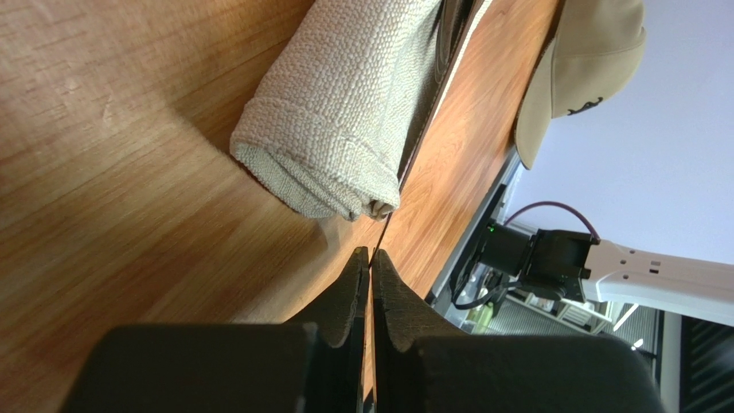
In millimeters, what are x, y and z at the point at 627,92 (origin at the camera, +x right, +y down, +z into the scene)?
(396, -183, 572)

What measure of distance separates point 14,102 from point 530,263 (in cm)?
50.7

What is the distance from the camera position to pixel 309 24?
8.4cm

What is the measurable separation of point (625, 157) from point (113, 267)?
0.747 metres

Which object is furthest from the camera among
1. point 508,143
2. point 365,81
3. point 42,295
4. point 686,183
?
point 686,183

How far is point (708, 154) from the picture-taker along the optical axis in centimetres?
57.4

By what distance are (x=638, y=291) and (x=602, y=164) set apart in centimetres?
32.5

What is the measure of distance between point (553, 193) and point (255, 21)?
75.2 centimetres

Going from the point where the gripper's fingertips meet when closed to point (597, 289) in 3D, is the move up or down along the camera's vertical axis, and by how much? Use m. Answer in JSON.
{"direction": "down", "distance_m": 0.074}

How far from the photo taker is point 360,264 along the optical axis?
0.123 meters

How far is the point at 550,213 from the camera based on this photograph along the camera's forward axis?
723 millimetres

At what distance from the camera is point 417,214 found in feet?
0.778

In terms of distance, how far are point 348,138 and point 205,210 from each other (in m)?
0.036

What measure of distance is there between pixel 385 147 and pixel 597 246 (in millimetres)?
441

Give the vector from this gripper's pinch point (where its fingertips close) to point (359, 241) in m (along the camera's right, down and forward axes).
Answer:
(-0.005, -0.005, 0.022)

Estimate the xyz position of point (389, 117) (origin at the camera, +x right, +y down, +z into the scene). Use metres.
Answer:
(0.005, -0.027, 0.107)

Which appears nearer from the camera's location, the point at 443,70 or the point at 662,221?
the point at 443,70

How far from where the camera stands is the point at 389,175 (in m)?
0.101

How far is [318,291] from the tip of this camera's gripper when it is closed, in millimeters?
26

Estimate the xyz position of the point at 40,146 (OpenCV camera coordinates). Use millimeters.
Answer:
(-48, -9, 53)

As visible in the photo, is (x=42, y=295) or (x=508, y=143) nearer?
(x=42, y=295)

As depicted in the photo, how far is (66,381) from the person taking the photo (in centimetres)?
7.0

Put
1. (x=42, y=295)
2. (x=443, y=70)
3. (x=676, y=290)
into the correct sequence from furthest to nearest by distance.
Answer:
1. (x=676, y=290)
2. (x=443, y=70)
3. (x=42, y=295)

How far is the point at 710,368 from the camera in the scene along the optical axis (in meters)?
3.041

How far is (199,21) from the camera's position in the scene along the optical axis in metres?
0.066

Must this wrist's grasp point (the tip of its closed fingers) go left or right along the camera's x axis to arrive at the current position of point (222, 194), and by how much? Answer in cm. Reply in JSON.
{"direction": "left", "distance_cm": 3.4}

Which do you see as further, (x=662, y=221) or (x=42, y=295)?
(x=662, y=221)
